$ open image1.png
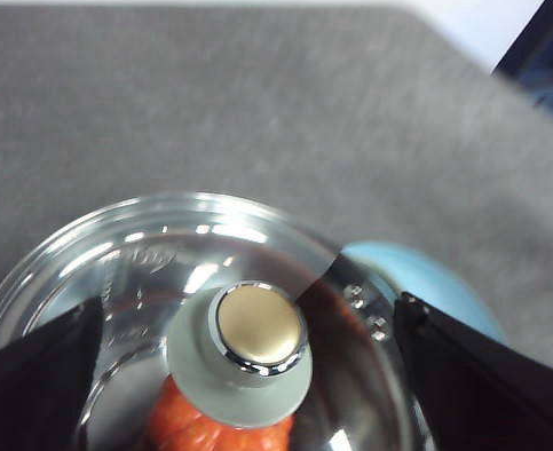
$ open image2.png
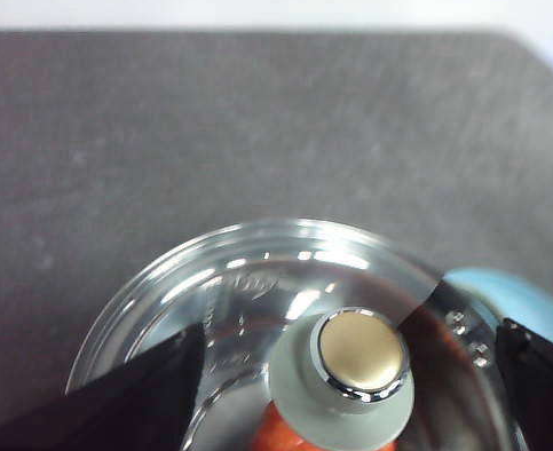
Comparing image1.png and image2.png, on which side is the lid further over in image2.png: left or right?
right
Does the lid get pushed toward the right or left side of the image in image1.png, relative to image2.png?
left
